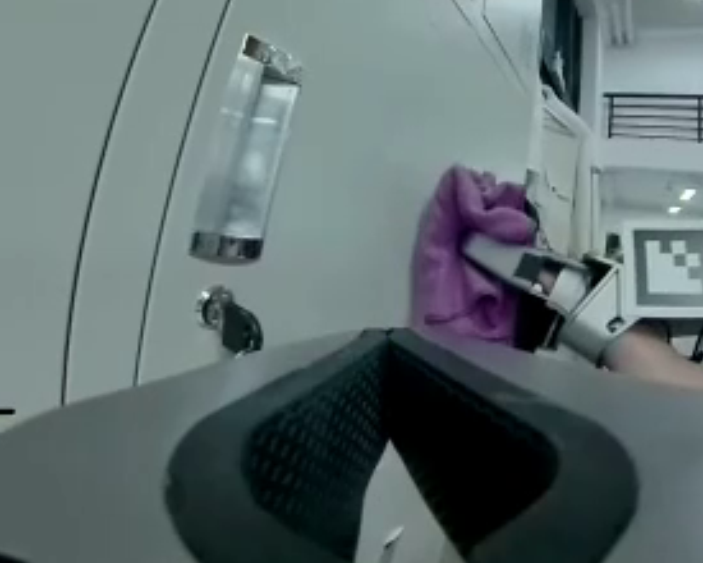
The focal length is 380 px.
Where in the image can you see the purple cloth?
(443, 272)

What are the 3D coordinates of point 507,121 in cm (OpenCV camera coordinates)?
(22.1, -21.5, 48.2)

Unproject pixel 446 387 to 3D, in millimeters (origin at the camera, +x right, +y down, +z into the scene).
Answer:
(22, 26, 93)

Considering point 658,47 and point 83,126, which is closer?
point 83,126

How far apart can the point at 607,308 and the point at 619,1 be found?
244.51 inches

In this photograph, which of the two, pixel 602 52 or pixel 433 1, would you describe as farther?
pixel 602 52

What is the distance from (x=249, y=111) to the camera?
0.170 metres

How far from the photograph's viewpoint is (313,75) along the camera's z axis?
193mm

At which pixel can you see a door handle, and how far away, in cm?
(233, 154), 17.3 cm

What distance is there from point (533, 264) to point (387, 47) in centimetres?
18.9

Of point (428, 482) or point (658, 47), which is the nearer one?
point (428, 482)

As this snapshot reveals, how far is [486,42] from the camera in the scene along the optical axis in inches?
14.69

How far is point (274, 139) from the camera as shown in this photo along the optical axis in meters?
0.188

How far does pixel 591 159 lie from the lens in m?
1.308

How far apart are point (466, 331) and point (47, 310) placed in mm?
266

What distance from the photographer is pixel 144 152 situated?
140 mm

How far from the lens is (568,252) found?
1.326 m

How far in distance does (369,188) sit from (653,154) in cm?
637.2

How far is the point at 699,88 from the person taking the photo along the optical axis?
388.3cm
